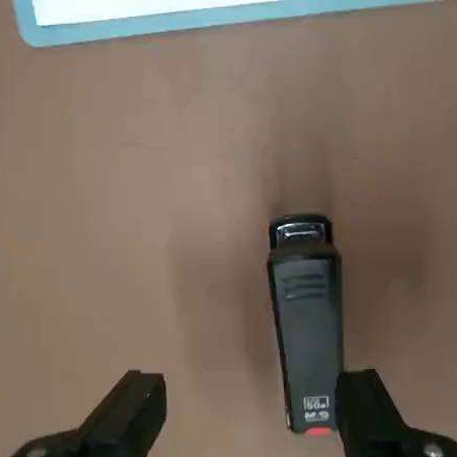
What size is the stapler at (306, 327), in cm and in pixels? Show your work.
True span ≈ 12.3 cm
Opposite edges: (303, 214), (309, 430)
Span in pixels = √((309 - 303)² + (430 - 214)²) = 216 px
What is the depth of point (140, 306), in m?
0.266
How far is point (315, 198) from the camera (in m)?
0.248
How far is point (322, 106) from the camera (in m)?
0.237
